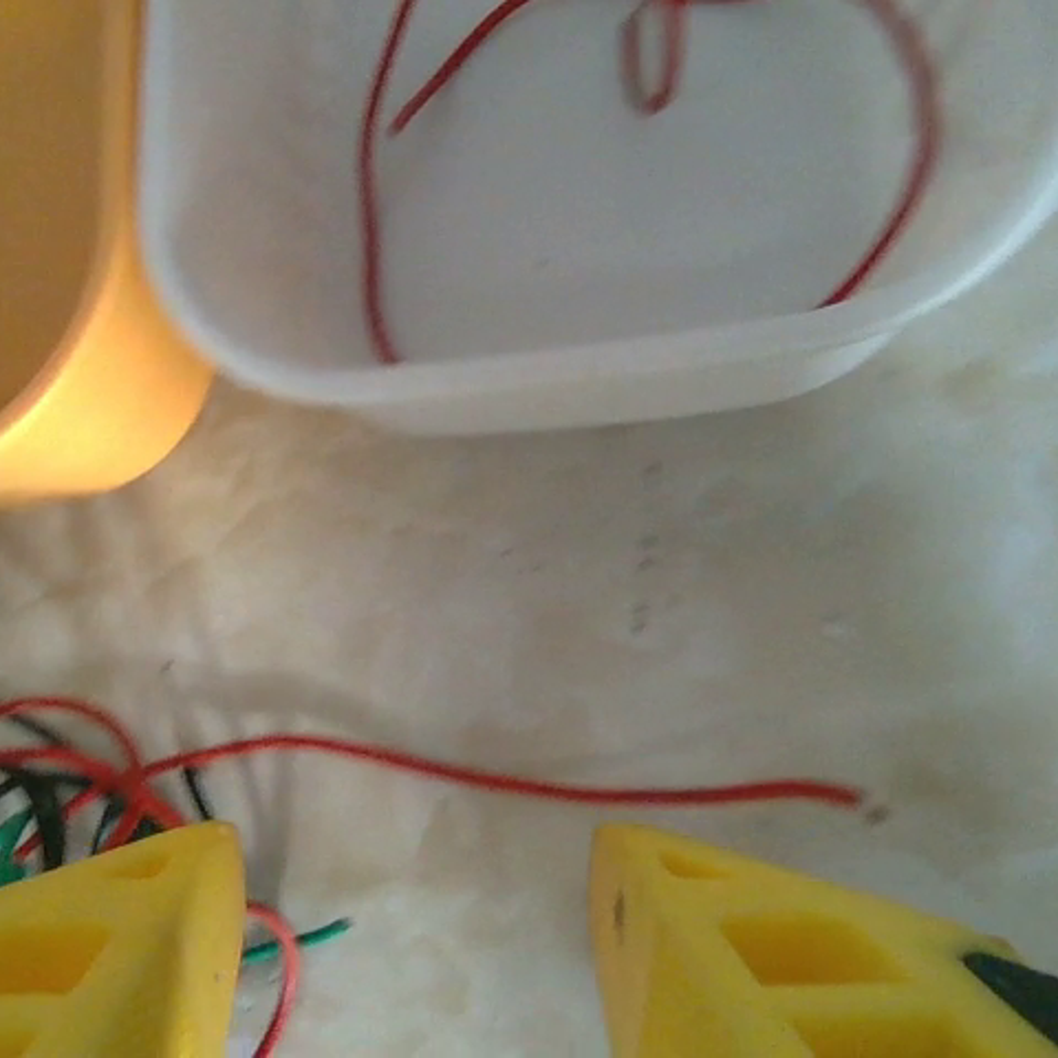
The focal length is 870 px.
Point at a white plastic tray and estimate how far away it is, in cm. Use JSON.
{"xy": [598, 265], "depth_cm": 20.5}
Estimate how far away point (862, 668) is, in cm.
17.6
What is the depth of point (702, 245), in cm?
19.8
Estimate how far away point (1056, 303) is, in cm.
17.8
